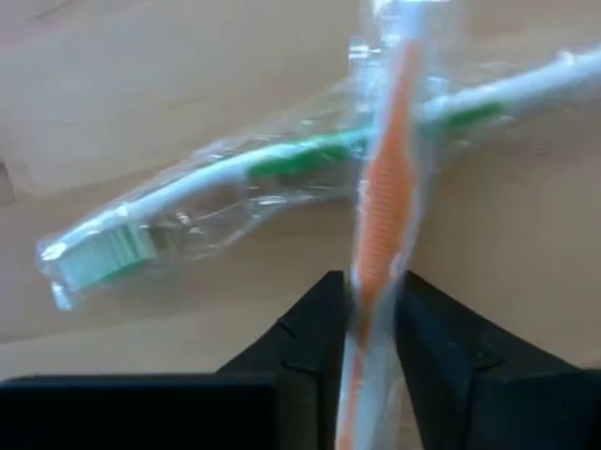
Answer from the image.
Prompt: Find the depth of the spot at column 415, row 39. (in mm) Roughly is fine.
Response: 93 millimetres.

Prompt: How much distance separates the camera from the spot at column 154, row 234, in mm? Roughly is fine.
Response: 121 millimetres.

Prompt: How far off is the spot at column 348, row 389 from the spot at column 415, row 39, in mm? Roughly is fine.
Response: 90 millimetres.

